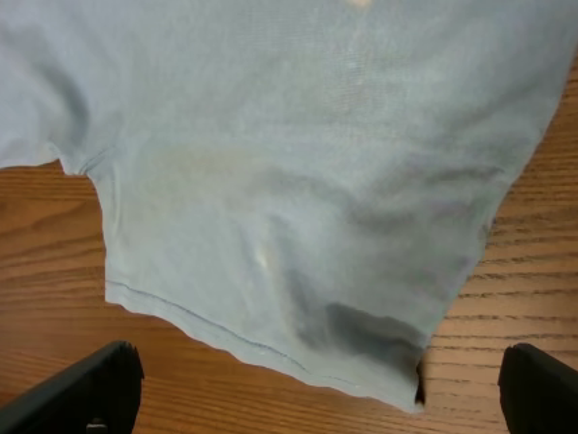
Q1. What distance is there between the point at (415, 297) and the point at (61, 192)? Measure in millimetres. Return JSON.
A1. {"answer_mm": 222}

Q2. Estimate depth: the point at (108, 298). Measure in millimetres. Return JSON.
A2. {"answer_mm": 285}

Q3. What is the distance between the camera and the point at (415, 297)? Measure in millimetres. Return JSON.
A3. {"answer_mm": 205}

Q4. farther from camera: the point at (61, 192) or the point at (400, 138)? Return JSON.
A4. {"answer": "point at (61, 192)"}

Q5. How far away does the point at (135, 58) sit from the point where this was shot? Measure in millimetres. Return JSON.
A5. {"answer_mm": 228}

Q6. Where along the depth axis is the point at (375, 363), counting from the camera? Measure in millimetres. Return JSON.
A6. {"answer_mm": 210}

Q7. How far off is the point at (410, 405) from whoever took this picture? Measure in millimetres. Return JSON.
A7. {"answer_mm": 206}

